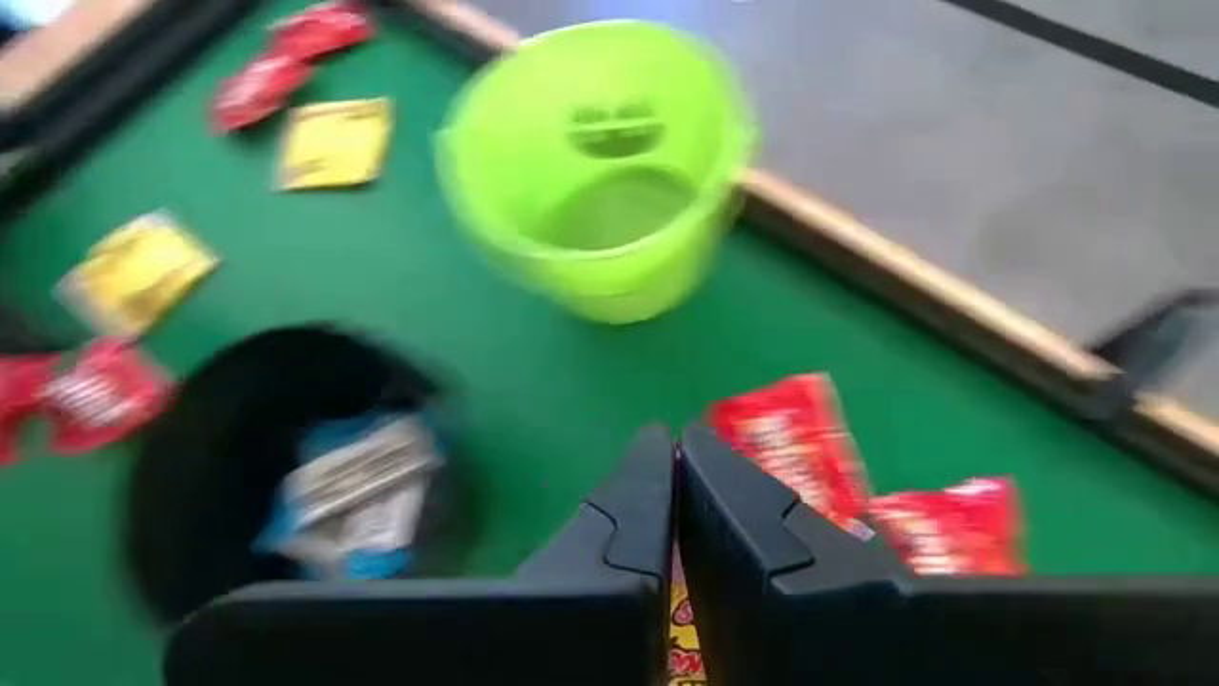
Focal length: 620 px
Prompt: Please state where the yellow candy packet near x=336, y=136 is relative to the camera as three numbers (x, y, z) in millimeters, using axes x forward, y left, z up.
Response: [474, 220, 161]

